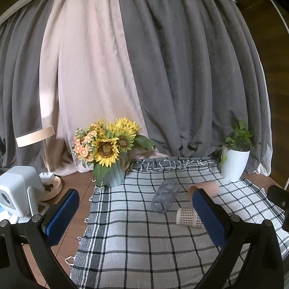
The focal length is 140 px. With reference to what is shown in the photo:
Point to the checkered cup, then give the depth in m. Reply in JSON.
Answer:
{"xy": [188, 219], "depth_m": 0.326}

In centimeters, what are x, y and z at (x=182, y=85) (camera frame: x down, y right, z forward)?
(-26.6, 17.3, 56.1)

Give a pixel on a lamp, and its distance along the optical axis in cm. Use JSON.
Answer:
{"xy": [48, 187], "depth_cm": 46.9}

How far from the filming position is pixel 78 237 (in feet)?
0.978

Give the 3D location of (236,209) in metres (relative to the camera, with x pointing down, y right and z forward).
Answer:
(0.228, 0.337, 0.369)

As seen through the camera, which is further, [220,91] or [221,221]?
[220,91]

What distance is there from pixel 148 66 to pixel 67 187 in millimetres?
672

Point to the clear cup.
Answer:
(165, 195)

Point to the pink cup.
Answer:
[205,188]

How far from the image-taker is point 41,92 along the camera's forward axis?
50.4 centimetres

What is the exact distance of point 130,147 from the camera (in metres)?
0.457

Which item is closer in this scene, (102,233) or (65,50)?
(102,233)

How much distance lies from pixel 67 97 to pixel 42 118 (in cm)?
19.3

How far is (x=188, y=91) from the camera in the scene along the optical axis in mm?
584

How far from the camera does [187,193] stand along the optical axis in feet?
1.636

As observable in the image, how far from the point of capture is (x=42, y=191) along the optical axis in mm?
363

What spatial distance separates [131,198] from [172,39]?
69.9 centimetres

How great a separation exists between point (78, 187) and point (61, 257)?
36.3 cm

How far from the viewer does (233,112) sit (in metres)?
0.568

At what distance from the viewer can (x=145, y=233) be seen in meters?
0.331

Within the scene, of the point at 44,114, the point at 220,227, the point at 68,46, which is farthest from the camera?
the point at 44,114
